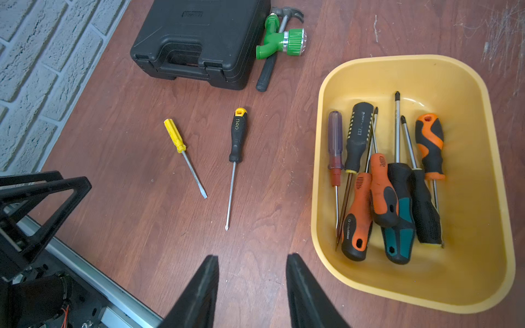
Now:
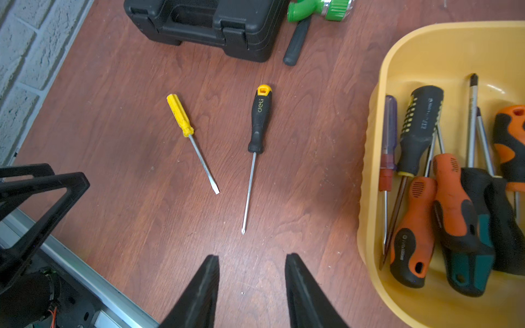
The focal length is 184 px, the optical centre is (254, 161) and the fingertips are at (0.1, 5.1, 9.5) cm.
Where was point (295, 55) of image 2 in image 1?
[265, 83]
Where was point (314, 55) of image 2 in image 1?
[280, 82]
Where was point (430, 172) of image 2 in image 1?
[369, 169]
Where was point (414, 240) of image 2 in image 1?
[355, 222]
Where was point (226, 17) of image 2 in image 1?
[207, 59]
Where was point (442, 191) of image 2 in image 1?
[373, 182]
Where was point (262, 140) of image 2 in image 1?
[240, 151]
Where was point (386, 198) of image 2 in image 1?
[337, 191]
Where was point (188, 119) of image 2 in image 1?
[181, 138]
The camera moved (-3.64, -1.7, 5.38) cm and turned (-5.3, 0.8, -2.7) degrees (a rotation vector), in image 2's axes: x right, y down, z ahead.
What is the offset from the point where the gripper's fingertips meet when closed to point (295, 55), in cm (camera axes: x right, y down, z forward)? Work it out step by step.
In image 1: (265, 83)
Lens distortion: small
Without the rotation = (265, 83) rotated by (5.3, -0.8, 2.7) degrees = (267, 63)
Parallax in x = 267 - 295 = -28 px
Pixels from centre = 267 - 254 = 13 px
Depth = (focal length * move right - pixels from centre * move ahead) / parallax = (184 * (-3.64) - 13 * 5.38) / (-28) = (-669.76 - 69.94) / (-28) = -739.7 / (-28) = 26.4 cm
Right of the camera ≈ 5.9 cm
Down from the camera ≈ -14.2 cm
From the fingertips = (right, down, depth) - fingertips = (5.9, -14.2, 26.4) - (0.1, 5.1, 9.5) = (5.8, -19.3, 16.9) cm
If I closed now, would that point be between the fingertips? no
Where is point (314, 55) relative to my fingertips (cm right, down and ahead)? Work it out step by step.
In image 1: (280, 82)
Lens distortion: small
Without the rotation = (280, 82) rotated by (5.3, -0.8, 2.7) degrees = (283, 62)
Parallax in x = 283 - 314 = -31 px
Pixels from centre = 283 - 254 = 29 px
Depth = (focal length * move right - pixels from centre * move ahead) / parallax = (184 * (-3.64) - 29 * 5.38) / (-31) = (-669.76 - 156.02) / (-31) = -825.78 / (-31) = 26.6 cm
Right of the camera ≈ 8.7 cm
Down from the camera ≈ -14.3 cm
From the fingertips = (right, down, depth) - fingertips = (8.7, -14.3, 26.6) - (0.1, 5.1, 9.5) = (8.6, -19.4, 17.1) cm
If I closed now, would that point be between the fingertips? no
